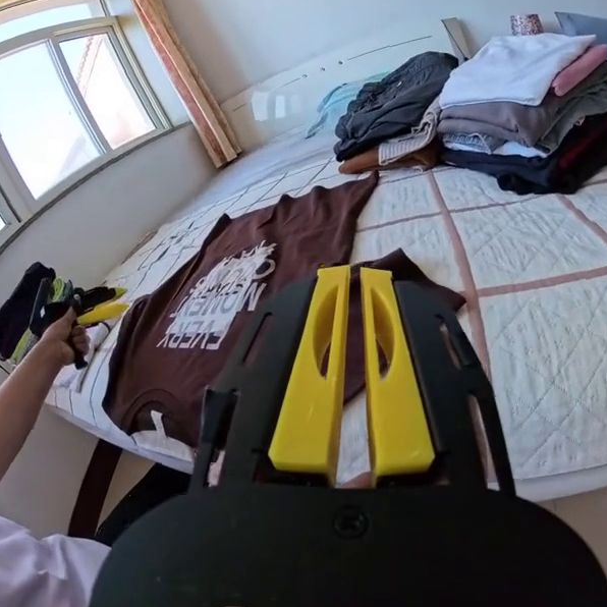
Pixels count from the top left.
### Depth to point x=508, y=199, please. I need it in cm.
about 30.4 cm

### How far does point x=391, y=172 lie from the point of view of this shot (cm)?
about 53.4 cm

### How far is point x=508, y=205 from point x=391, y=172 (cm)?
about 29.1 cm

